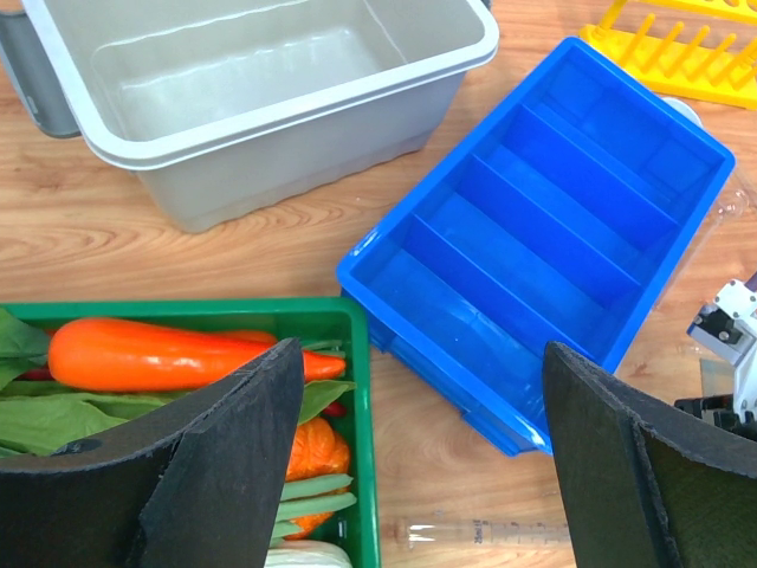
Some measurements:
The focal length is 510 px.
<question>Vertically in the frame, which direction is the blue bin at (523,253) from the carrot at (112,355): down or up?</question>
<answer>Up</answer>
<question>To be at the carrot, must the blue bin at (523,253) go farther from the camera or closer to it?</question>
<answer>Closer</answer>
<question>Express, in the camera's frame, the shift needed to bring the green crate at (308,318) to the location of the blue bin at (523,253): left/right, up/down, forward/back. (Unit: cm)</question>
<answer>Right 17.6 cm, then up 5.4 cm, then forward 10.9 cm</answer>
<question>With the gripper camera view in mind, would the blue bin at (523,253) be wider than 30 cm?</question>
<answer>No</answer>
<question>The blue bin at (523,253) is the destination. Which way should the carrot be pushed: left or right?</question>
<answer>Right</answer>
